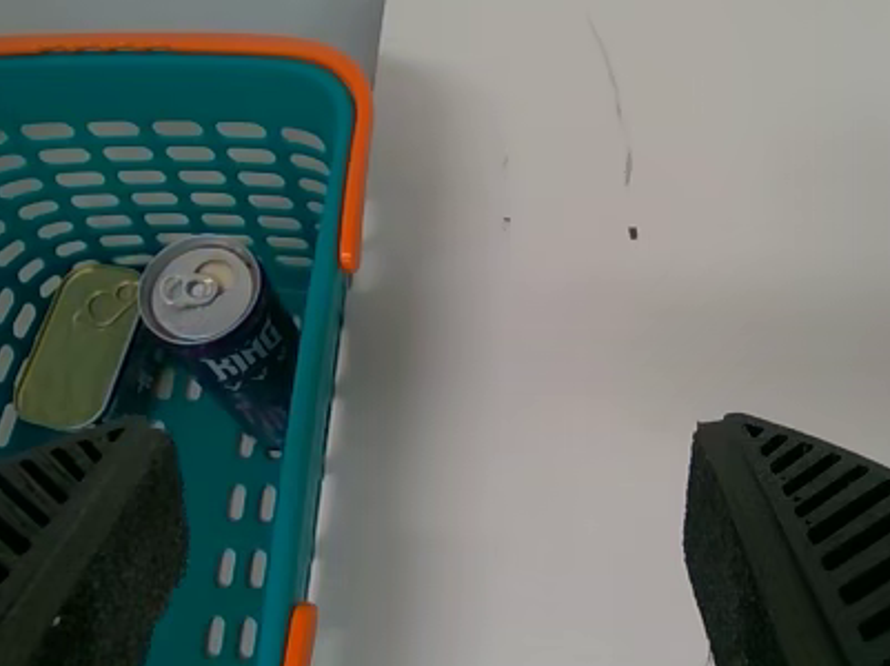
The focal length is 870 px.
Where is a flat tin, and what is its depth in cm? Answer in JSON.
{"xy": [76, 351], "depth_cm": 48.9}
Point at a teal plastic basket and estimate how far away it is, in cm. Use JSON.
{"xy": [300, 487], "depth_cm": 29.0}
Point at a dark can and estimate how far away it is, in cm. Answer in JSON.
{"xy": [236, 342], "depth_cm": 37.7}
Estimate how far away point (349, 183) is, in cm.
33.3
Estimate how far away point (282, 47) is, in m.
0.39
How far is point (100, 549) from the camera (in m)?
0.09
